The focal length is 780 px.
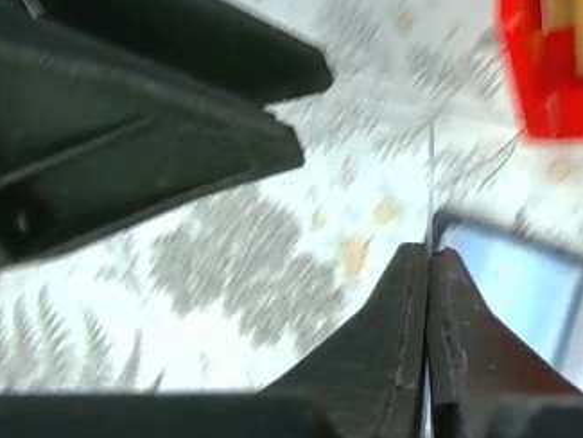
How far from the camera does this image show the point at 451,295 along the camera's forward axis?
0.365 feet

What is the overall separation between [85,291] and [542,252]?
26.6 cm

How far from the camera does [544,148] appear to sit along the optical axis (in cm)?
34.3

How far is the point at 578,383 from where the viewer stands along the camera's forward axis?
0.32 meters

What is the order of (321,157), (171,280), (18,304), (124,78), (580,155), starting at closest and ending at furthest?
(124,78) → (580,155) → (321,157) → (171,280) → (18,304)

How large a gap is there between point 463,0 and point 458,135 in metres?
0.07

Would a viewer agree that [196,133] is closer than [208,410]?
No

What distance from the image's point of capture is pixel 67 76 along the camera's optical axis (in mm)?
190

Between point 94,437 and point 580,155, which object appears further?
point 580,155

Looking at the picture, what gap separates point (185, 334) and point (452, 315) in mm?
349

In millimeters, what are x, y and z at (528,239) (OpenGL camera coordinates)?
(109, -10, -347)

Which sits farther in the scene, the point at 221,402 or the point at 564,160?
the point at 564,160

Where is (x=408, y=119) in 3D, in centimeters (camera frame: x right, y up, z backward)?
(5.8, 4.9, -37.7)

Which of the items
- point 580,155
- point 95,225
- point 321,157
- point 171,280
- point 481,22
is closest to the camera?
point 95,225

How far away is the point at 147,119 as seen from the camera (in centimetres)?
19.2

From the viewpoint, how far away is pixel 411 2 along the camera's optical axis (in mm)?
377

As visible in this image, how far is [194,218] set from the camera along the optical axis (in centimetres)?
43.8

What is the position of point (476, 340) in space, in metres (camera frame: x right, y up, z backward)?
(0.022, -0.015, -0.093)

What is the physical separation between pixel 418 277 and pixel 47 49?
0.11m

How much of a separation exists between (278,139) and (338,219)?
8.17 inches

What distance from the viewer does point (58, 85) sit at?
0.19 metres

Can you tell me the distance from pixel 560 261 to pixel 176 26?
0.20 metres

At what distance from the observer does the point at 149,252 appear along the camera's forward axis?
452 millimetres
